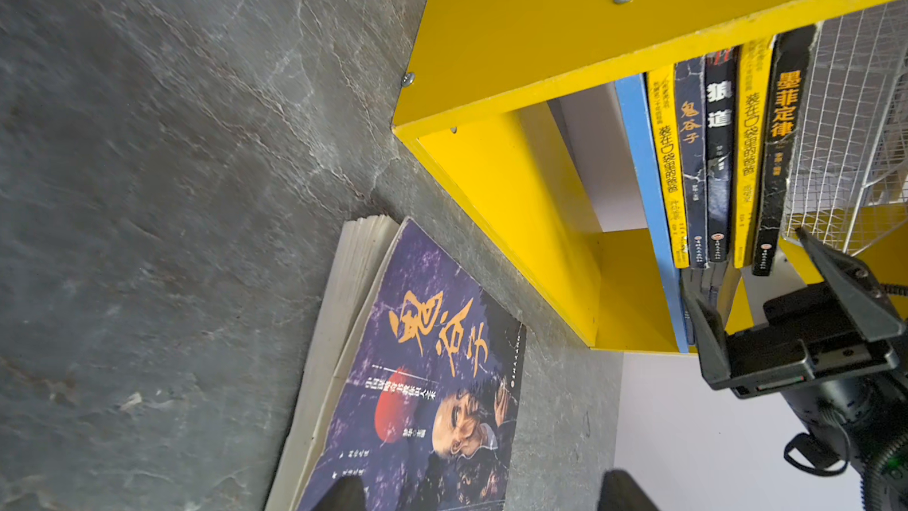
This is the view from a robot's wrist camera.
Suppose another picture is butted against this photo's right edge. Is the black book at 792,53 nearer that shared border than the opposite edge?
yes
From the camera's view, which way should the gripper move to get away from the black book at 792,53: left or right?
left
